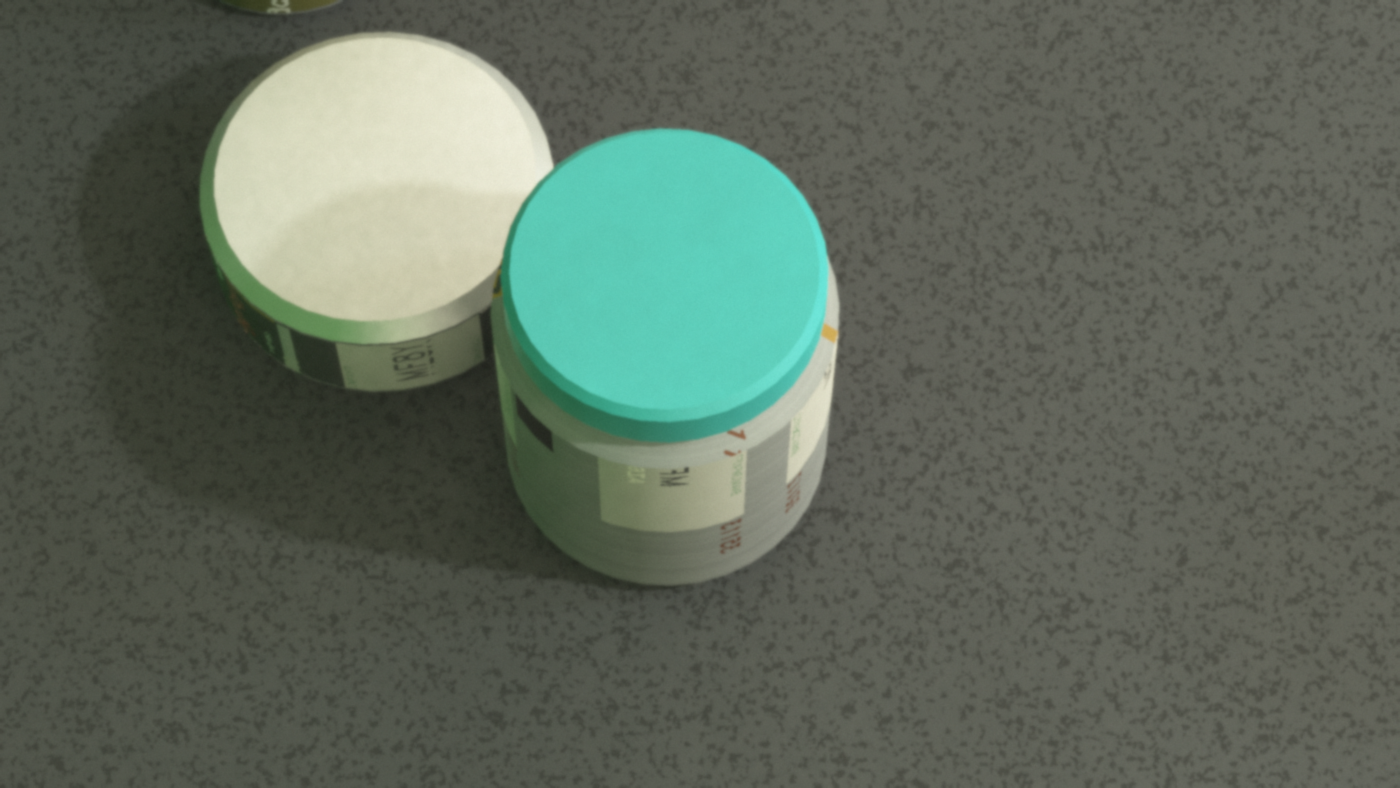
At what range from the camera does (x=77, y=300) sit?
2.620 feet

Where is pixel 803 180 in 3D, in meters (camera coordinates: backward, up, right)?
(-0.814, 0.054, 0.026)

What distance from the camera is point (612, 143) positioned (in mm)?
709

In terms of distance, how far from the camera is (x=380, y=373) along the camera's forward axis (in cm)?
77.5

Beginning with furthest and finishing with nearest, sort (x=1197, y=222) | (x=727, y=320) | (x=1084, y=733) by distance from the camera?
(x=1197, y=222)
(x=1084, y=733)
(x=727, y=320)

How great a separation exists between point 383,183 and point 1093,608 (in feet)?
0.646

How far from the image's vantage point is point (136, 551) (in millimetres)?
771

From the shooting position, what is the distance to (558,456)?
71.2cm

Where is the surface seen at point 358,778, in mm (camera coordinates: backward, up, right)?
(-748, -89, -79)

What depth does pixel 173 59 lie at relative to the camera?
82.7 cm

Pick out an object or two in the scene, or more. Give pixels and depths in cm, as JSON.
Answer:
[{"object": "jar", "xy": [665, 355], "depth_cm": 68.8}]

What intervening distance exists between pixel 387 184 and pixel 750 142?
99 millimetres

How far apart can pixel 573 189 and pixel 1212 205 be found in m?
0.189

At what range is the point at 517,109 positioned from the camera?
2.564 feet

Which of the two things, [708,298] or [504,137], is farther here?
[504,137]

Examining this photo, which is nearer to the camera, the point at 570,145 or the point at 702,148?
the point at 702,148

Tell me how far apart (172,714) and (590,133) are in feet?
0.597

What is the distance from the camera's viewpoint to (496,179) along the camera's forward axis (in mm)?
774
